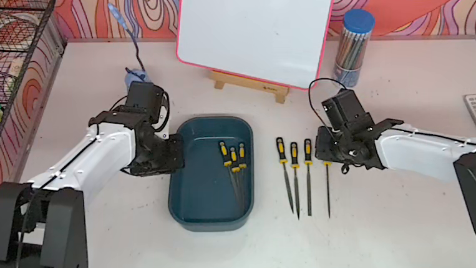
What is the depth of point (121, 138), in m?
0.626
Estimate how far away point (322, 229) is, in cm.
89.7
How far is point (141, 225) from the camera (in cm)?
90.9
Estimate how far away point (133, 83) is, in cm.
76.3
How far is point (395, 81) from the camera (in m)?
1.137
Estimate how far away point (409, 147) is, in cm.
64.7
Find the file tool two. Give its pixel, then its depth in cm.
(294, 152), 99.9 cm
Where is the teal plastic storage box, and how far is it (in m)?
(204, 195), 0.922 m
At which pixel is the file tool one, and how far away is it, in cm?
(284, 160), 99.0 cm
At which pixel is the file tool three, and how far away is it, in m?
(307, 143), 1.012 m
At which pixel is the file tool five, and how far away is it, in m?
(241, 147), 1.001 m
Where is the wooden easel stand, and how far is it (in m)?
(220, 80), 1.103 m
